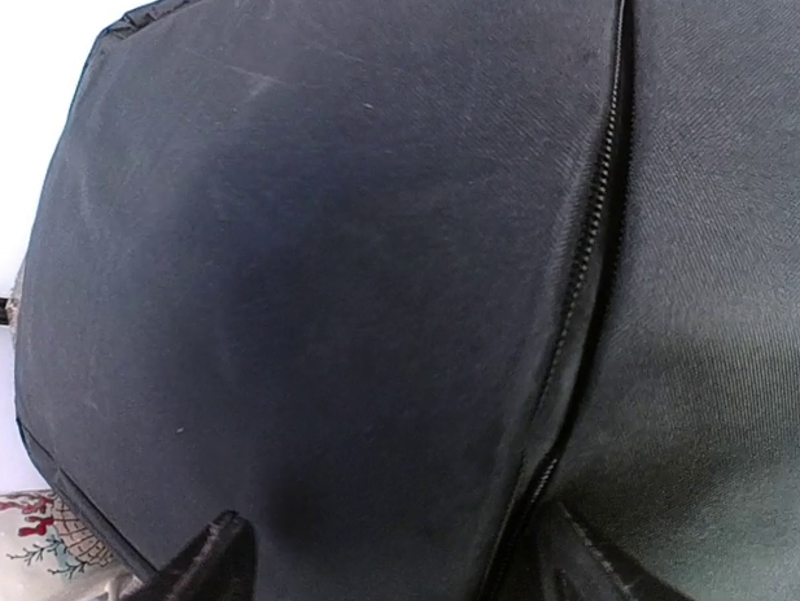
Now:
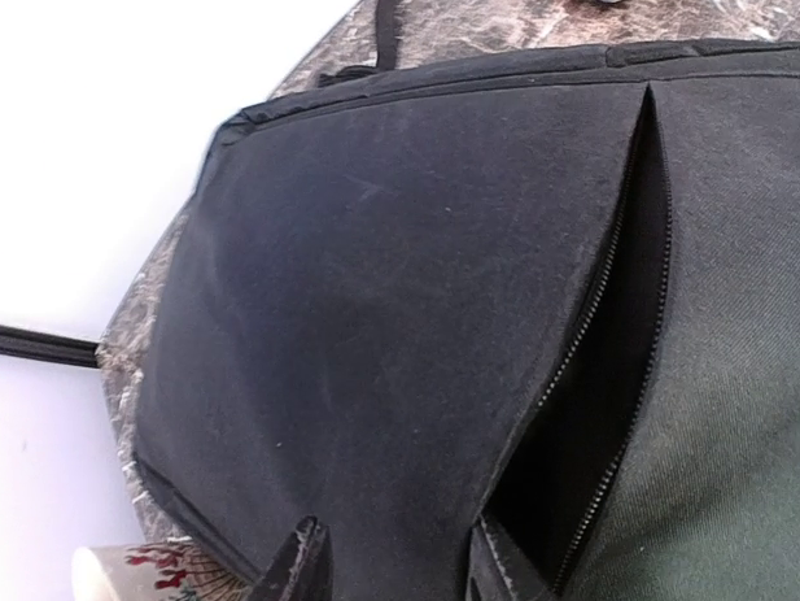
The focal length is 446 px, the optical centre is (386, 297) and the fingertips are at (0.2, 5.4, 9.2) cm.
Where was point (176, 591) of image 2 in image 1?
[42, 539]
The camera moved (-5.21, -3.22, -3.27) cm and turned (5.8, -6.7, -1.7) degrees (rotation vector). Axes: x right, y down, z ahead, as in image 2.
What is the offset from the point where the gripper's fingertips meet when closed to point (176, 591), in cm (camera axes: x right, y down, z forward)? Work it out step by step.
In image 1: (42, 539)
Lens distortion: too large to triangulate
Depth ~ 22.1 cm
Right of the camera ~ -13.5 cm
Down from the camera ~ 18.8 cm
Offset = (right, down, depth) - fingertips = (-13.5, 18.8, 22.1) - (0.2, 5.4, 9.2) = (-13.7, 13.4, 12.9) cm
Would the fingertips close on that exact spot? no
